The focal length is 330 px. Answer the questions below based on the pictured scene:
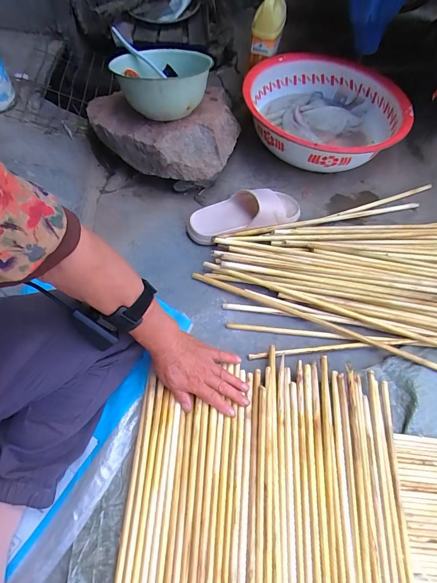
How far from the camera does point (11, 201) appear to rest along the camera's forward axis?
9.48 inches

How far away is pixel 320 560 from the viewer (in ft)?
1.364

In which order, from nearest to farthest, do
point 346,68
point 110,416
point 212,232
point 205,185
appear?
point 110,416, point 212,232, point 205,185, point 346,68

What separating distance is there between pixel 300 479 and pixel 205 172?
588 mm

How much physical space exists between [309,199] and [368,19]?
1.293 feet

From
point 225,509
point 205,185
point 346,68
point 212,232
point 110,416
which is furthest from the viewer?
point 346,68

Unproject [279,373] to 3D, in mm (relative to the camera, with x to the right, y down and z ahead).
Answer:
(100, 133, 531)

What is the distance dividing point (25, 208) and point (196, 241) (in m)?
0.441

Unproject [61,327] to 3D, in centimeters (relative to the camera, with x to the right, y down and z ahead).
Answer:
(-19.6, 4.5, 40.9)

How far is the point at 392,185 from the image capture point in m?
0.806

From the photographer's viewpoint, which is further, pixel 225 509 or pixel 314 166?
pixel 314 166

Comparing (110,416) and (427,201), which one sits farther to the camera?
(427,201)

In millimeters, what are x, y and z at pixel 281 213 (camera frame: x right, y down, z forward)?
(133, -164, 689)

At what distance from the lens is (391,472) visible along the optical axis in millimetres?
474

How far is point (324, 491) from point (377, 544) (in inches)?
3.24

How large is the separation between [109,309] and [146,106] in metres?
0.510

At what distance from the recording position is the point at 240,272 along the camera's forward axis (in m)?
0.627

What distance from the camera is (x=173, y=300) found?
613 millimetres

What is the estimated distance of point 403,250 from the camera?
679 millimetres

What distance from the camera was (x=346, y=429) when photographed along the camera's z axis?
1.611 ft

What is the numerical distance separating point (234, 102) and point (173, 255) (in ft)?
1.730

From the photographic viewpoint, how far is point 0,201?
0.233 meters

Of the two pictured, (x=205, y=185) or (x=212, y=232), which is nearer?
(x=212, y=232)
